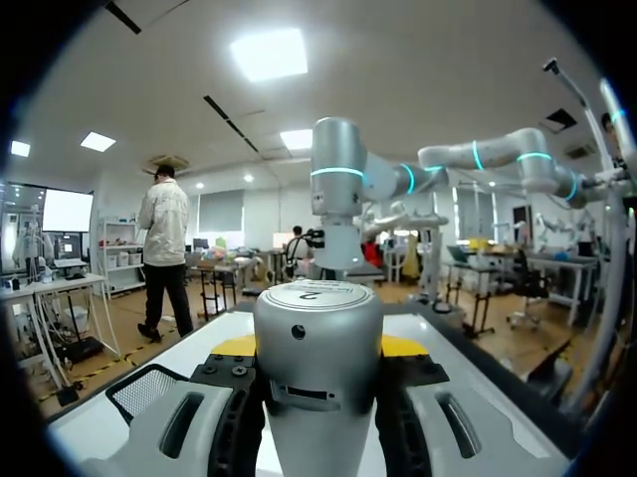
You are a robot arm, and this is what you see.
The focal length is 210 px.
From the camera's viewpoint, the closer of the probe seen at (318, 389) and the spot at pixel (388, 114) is the probe seen at (318, 389).
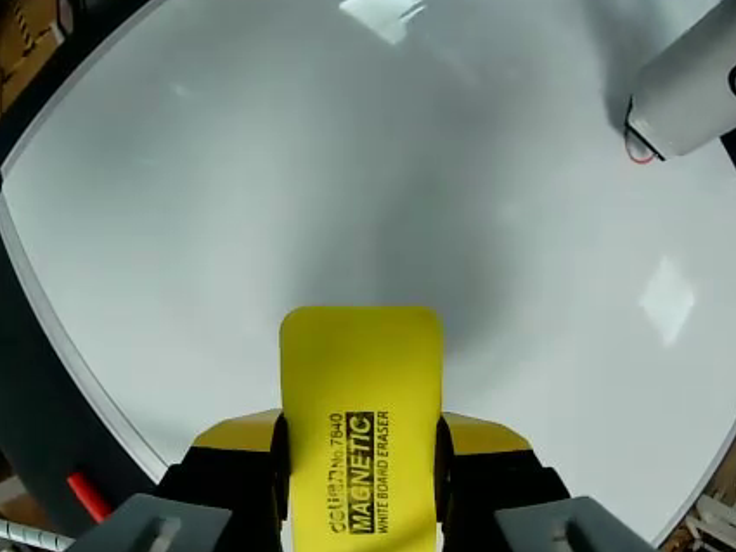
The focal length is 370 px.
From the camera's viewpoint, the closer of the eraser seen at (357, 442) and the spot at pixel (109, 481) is the eraser seen at (357, 442).
